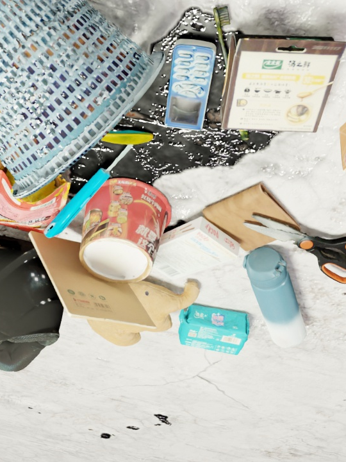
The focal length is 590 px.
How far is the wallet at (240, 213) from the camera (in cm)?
87.5
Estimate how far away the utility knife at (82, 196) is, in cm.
85.1
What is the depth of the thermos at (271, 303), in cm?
98.0
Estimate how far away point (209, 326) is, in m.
1.074
